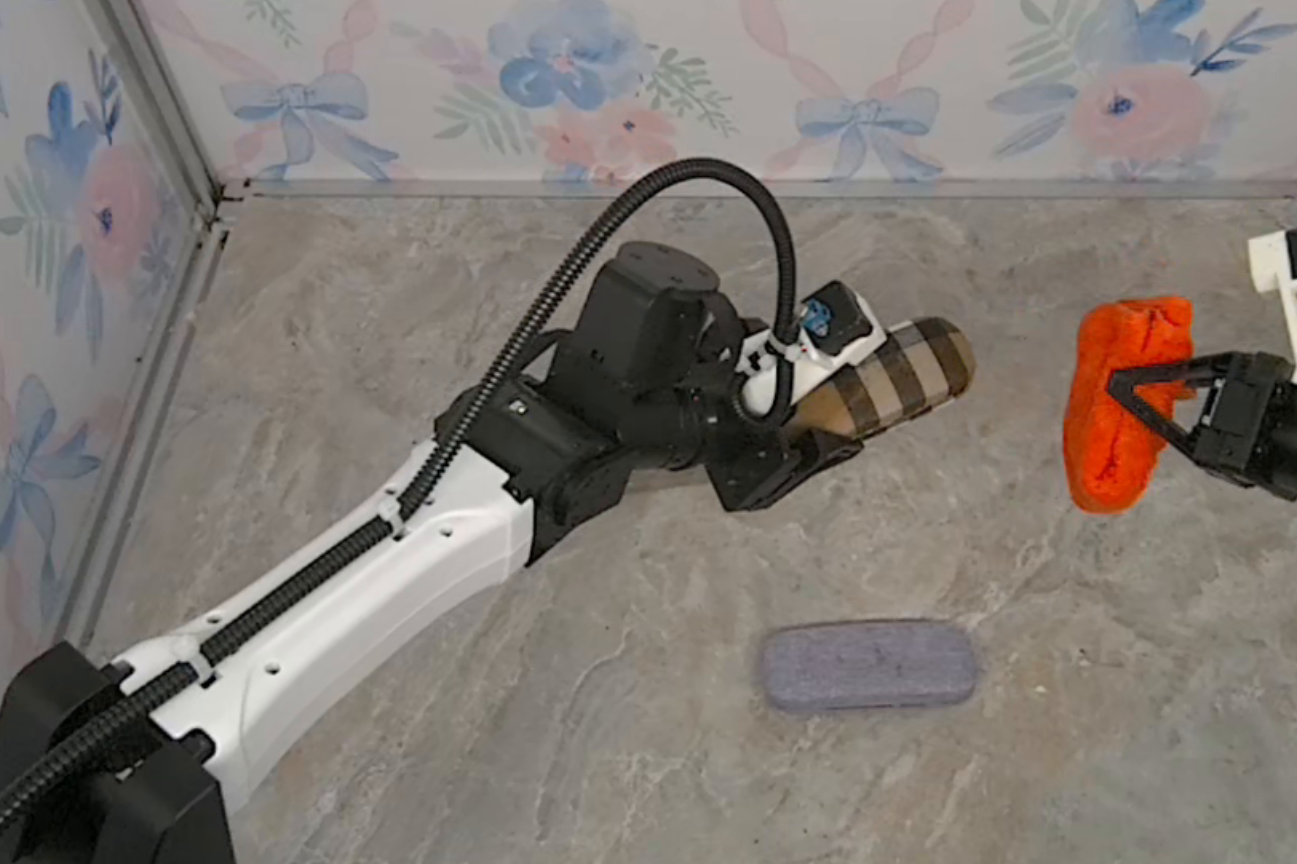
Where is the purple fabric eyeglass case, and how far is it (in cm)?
(802, 665), 88.5 cm
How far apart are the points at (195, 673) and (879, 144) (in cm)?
92.2
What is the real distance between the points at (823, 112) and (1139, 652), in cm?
58.4
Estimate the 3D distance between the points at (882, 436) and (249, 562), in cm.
54.2
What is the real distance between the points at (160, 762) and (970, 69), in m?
0.951
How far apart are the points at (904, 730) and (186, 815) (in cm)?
59.4
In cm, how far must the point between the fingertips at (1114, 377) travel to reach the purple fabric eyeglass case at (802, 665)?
33.4
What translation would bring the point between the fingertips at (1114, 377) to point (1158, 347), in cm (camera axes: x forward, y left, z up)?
-2.0, -1.9, 1.8
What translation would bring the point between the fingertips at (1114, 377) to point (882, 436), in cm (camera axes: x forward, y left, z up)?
6.2, 12.7, -4.1
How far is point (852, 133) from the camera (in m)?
1.228
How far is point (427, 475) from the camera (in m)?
0.525
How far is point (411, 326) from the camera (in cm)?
112.3
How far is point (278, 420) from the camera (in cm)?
105.9
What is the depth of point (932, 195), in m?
1.248
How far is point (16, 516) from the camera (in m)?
0.945
